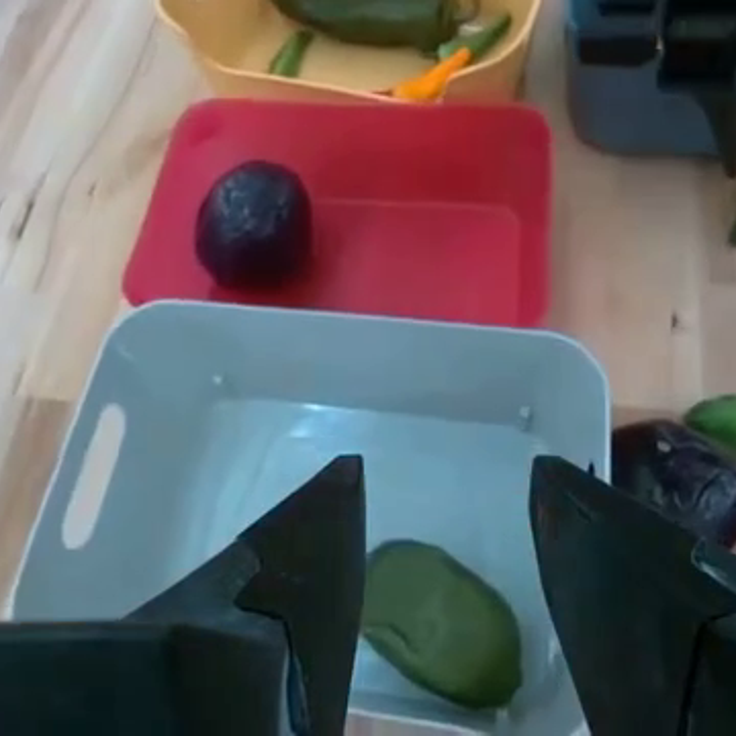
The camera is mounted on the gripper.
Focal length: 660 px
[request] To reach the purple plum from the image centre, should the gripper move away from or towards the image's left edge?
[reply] towards
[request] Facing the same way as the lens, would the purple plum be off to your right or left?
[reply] left
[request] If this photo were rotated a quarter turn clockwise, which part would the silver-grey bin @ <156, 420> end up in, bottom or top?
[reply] top
